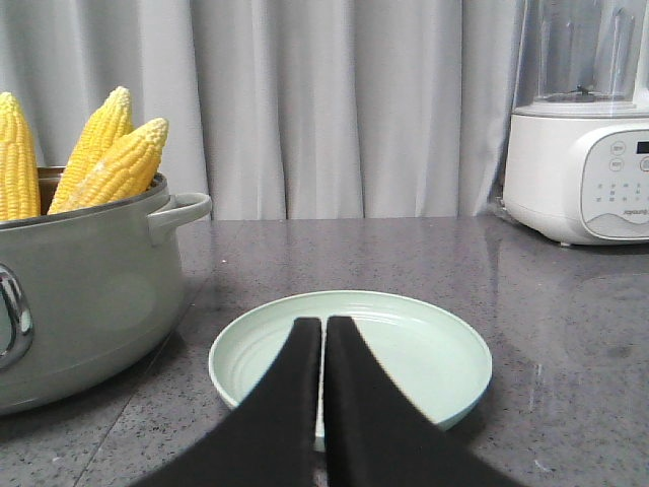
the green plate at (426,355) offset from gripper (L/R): 8.0 cm right
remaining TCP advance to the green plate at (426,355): 22.1 cm
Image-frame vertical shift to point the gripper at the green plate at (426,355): down
